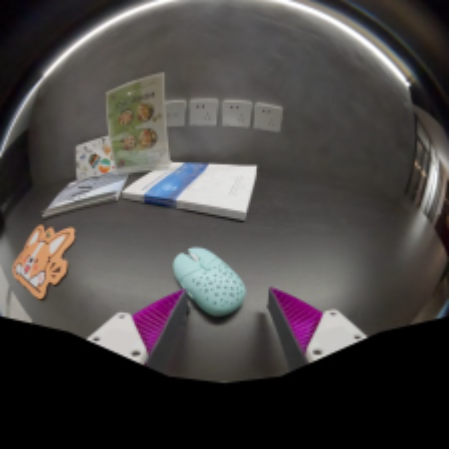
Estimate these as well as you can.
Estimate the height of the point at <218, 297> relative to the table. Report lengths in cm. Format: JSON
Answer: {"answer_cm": 2.9}
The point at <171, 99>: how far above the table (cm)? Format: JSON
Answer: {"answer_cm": 24.3}
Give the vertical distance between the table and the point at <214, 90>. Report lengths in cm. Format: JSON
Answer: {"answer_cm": 26.8}
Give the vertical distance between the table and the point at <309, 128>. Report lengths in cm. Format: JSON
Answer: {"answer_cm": 17.9}
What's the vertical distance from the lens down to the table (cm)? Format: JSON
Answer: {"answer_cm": 19.4}
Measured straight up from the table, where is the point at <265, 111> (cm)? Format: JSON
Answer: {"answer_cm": 20.9}
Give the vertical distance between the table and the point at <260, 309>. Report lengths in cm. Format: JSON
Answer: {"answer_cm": 0.0}
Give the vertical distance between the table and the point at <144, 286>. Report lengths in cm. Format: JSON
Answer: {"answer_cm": 0.0}
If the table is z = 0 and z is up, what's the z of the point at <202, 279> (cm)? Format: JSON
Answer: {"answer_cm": 3.3}
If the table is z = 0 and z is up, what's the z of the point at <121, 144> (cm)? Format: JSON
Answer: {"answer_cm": 11.2}
